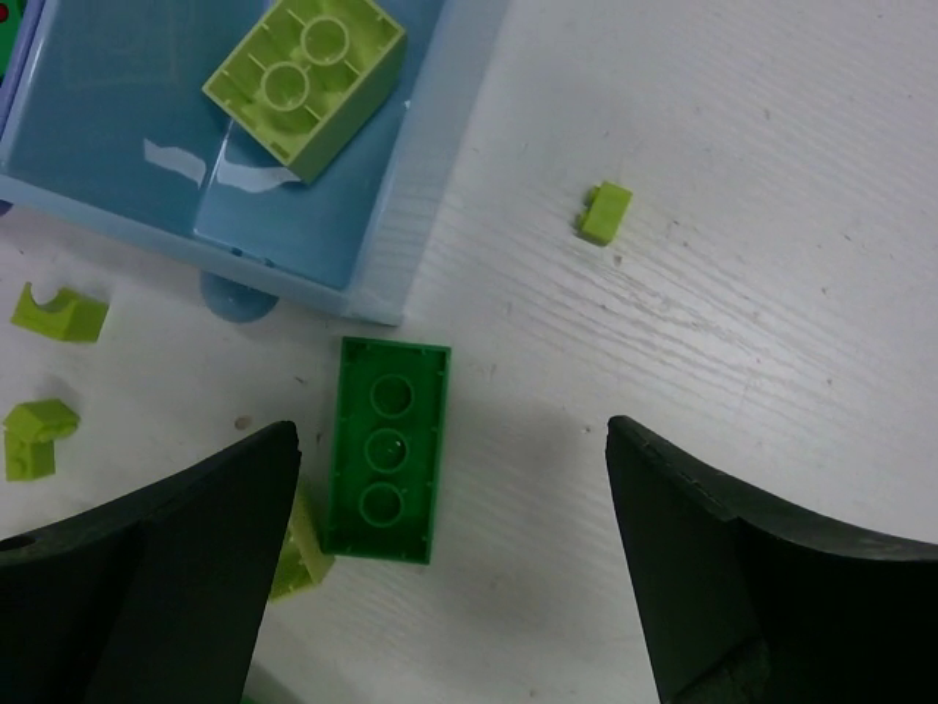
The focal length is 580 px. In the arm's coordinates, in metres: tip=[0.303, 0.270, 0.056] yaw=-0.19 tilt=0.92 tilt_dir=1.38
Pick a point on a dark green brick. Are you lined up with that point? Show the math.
Dark green brick: pixel (387, 448)
Where the gripper would land if lowered vertically: (456, 422)
Offset right in the picture ~ -0.020 m
Offset up in the picture ~ -0.007 m
Picture right, in the arm's axes = (cos(yaw), sin(yaw)) = (cos(-0.19), sin(-0.19)) = (0.982, -0.189)
Picture up, in the arm's axes = (-sin(yaw), cos(yaw)) = (0.189, 0.982)
Move = offset right * picture right + offset up * picture up = -0.020 * (0.982, -0.189) + (-0.007) * (0.189, 0.982) = (-0.021, -0.003) m
Goal = tip + move = (0.303, 0.270) + (-0.021, -0.003) = (0.282, 0.267) m
Length of the move = sqrt((-0.021)**2 + (-0.003)**2) = 0.021 m
Lined up (within 0.02 m)? 0.021 >= 0.02, so no
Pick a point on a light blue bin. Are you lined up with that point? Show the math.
Light blue bin: pixel (88, 132)
Where the gripper would land if lowered vertically: (456, 422)
Offset right in the picture ~ -0.077 m
Offset up in the picture ~ 0.069 m
Picture right, in the arm's axes = (cos(yaw), sin(yaw)) = (cos(-0.19), sin(-0.19)) = (0.982, -0.189)
Picture up, in the arm's axes = (-sin(yaw), cos(yaw)) = (0.189, 0.982)
Move = offset right * picture right + offset up * picture up = -0.077 * (0.982, -0.189) + 0.069 * (0.189, 0.982) = (-0.063, 0.082) m
Goal = tip + move = (0.303, 0.270) + (-0.063, 0.082) = (0.240, 0.352) m
Length of the move = sqrt((-0.063)**2 + 0.082**2) = 0.103 m
Lined up (within 0.02 m)? 0.103 >= 0.02, so no
